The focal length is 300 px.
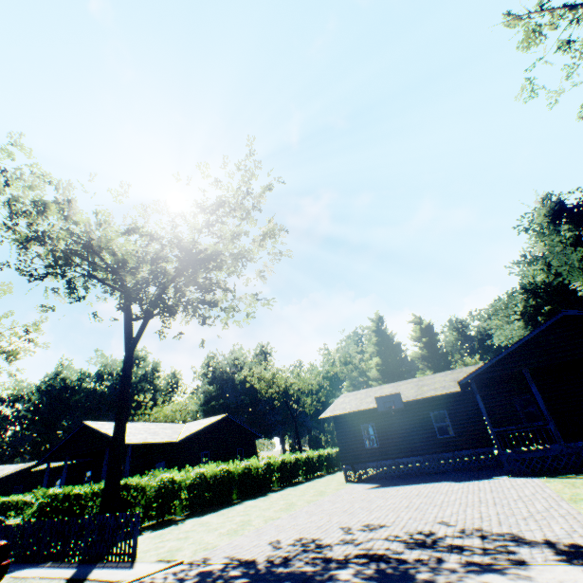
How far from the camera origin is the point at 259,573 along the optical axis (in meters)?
6.74

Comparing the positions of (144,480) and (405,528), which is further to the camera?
(144,480)

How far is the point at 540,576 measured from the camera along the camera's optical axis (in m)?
4.79

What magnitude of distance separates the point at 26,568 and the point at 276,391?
5585 centimetres

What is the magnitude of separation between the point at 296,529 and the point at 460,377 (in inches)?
675

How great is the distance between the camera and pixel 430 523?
8678 mm

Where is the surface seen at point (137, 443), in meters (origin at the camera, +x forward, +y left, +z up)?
(21.73, 10.93, -10.85)

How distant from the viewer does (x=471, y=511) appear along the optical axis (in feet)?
30.6

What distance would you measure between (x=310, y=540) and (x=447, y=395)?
51.1ft

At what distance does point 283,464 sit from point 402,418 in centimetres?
1280

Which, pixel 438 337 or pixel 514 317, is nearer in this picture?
pixel 514 317

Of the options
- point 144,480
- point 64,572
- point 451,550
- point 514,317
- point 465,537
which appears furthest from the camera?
point 514,317

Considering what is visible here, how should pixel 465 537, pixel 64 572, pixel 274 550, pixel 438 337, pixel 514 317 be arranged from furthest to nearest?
pixel 438 337
pixel 514 317
pixel 64 572
pixel 274 550
pixel 465 537

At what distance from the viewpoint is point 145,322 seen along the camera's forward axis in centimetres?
1722

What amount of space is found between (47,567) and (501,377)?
69.7 ft

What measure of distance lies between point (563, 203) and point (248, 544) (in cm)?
4009

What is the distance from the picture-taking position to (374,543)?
7.70 m

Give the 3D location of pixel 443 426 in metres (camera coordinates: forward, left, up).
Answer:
(28.49, -14.31, -12.75)

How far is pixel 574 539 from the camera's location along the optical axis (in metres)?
6.07

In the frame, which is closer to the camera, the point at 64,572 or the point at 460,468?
the point at 64,572

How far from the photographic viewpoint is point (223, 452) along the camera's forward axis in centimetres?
2919

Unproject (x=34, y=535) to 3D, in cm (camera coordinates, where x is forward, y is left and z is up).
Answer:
(1179, 988, -941)

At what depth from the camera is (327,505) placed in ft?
45.8
